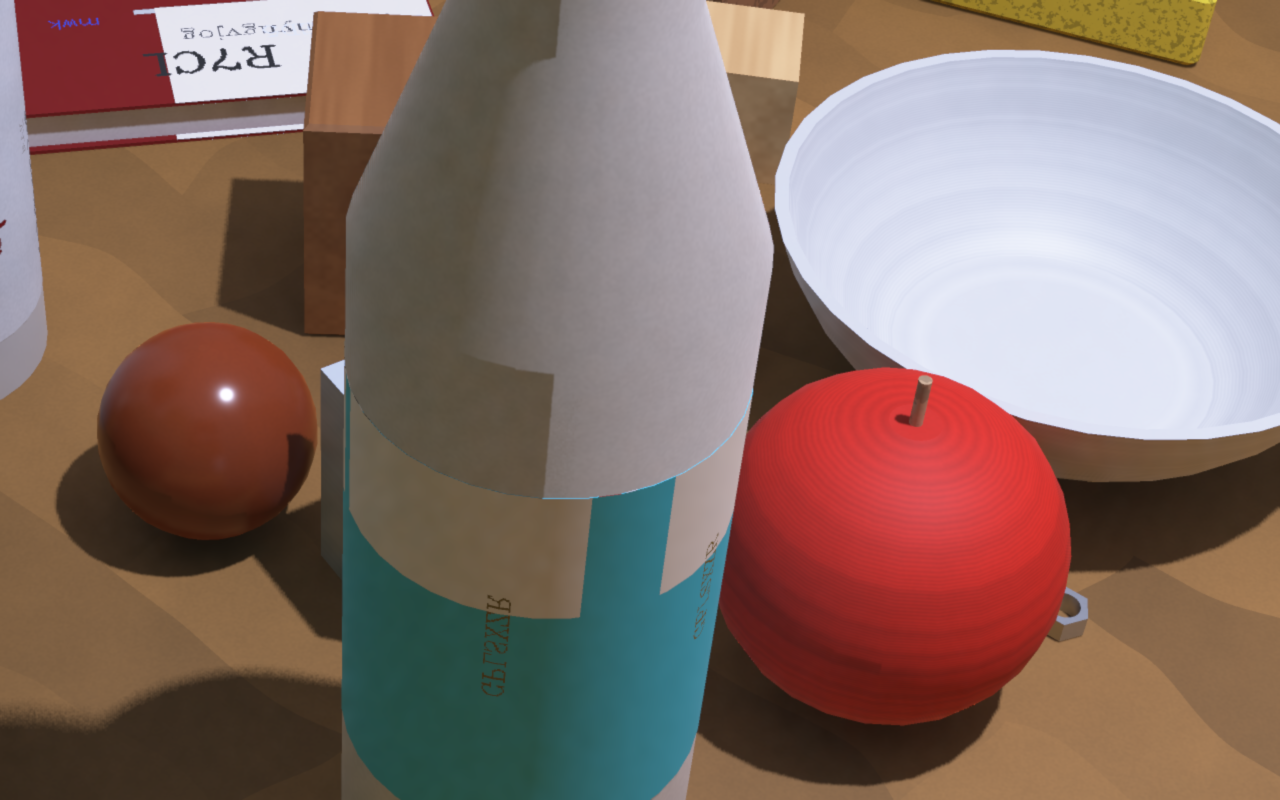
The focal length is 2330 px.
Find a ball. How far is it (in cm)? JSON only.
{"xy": [207, 430], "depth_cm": 43.8}
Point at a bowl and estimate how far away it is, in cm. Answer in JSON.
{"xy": [1052, 250], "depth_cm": 55.4}
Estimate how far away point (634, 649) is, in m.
0.345
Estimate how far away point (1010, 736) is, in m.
0.447
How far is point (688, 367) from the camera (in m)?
0.311
